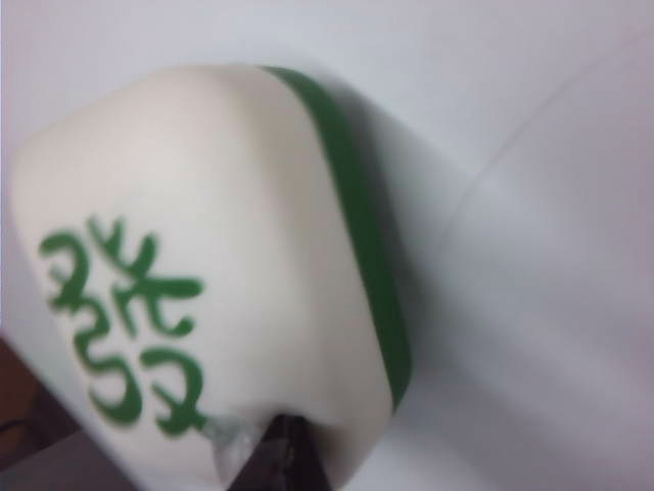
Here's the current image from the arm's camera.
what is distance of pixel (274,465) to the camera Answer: About 8.1 centimeters.
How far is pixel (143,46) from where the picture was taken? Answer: About 16.5 centimeters.
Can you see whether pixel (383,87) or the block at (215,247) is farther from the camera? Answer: Pixel (383,87).
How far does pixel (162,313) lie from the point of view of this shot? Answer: About 9.8 centimeters.
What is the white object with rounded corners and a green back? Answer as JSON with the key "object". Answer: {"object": "mahjong tile"}
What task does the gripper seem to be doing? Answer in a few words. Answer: Handling a mahjong tile
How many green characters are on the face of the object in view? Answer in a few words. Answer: One character
